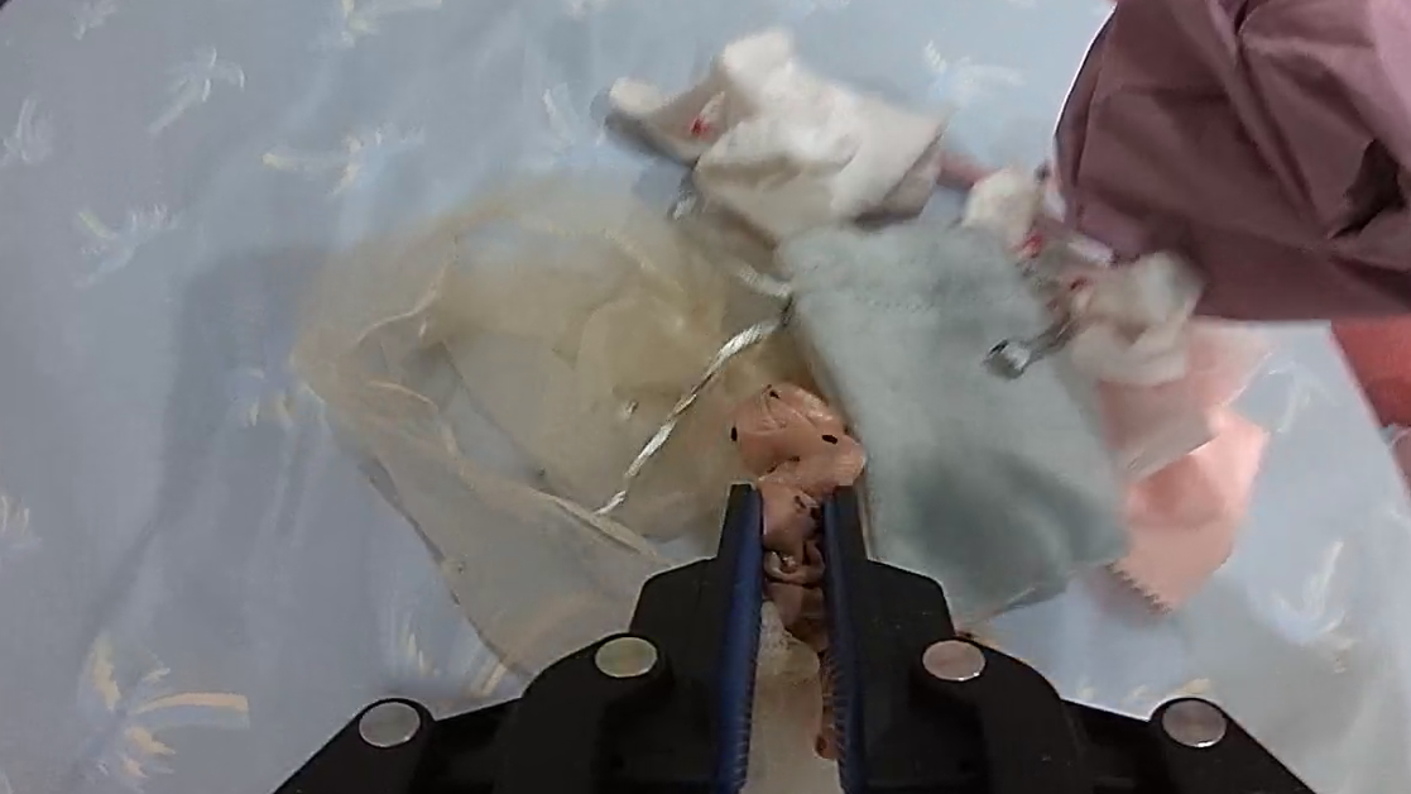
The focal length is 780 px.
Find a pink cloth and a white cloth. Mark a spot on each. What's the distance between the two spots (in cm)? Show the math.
Pink cloth: pixel (1186, 497), depth ≈ 20.0 cm
White cloth: pixel (795, 130), depth ≈ 18.9 cm
Gap across the image ≈ 15.0 cm
Depth gap = 20.0 - 18.9 = 1.1 cm
Straight-line distance = √(gap across the image² + depth gap²) = √(15.0² + 1.1²) = 15.0 cm
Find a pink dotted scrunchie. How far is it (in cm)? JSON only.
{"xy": [795, 434], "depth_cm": 14.4}
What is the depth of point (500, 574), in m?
0.164
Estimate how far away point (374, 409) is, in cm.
17.8
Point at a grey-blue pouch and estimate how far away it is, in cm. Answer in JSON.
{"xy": [959, 396], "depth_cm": 16.0}
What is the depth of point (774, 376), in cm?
17.1
